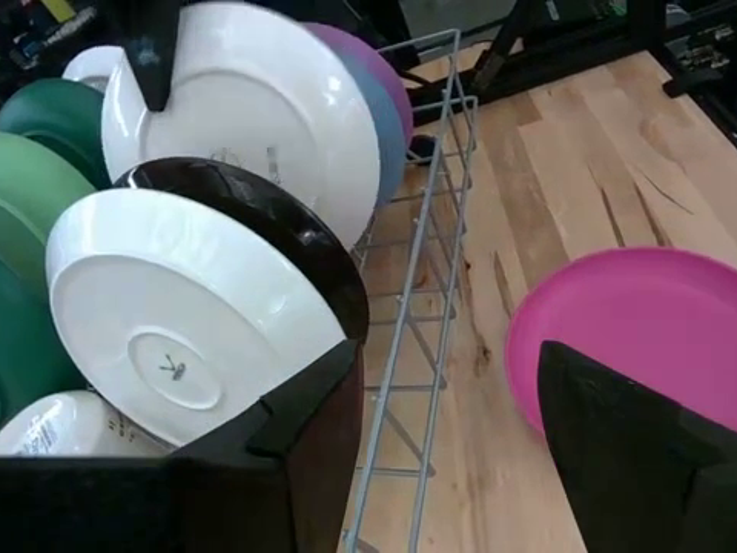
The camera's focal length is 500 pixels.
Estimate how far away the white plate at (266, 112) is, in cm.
36.7
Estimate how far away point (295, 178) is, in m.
0.362
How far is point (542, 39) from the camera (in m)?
0.705
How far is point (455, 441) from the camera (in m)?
0.390
